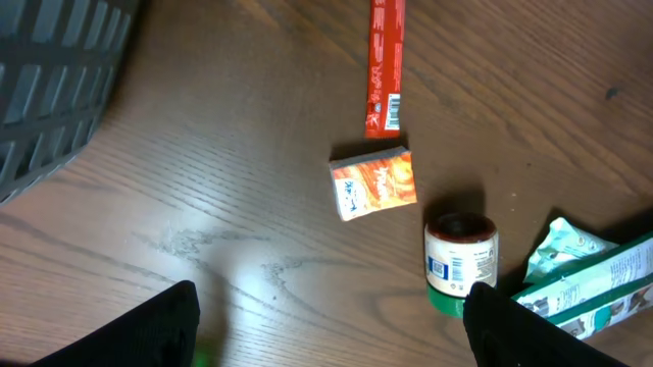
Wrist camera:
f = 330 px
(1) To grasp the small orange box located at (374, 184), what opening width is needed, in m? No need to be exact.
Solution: 0.07 m
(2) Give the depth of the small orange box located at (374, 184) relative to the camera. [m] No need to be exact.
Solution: 0.30 m
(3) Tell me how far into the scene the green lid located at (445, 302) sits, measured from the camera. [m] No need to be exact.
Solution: 0.32 m
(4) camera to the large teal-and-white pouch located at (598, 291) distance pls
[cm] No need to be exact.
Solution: 38 cm
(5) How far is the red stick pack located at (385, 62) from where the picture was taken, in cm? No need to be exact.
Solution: 29 cm
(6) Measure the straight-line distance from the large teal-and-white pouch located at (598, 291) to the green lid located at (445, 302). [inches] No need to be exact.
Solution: 8 in
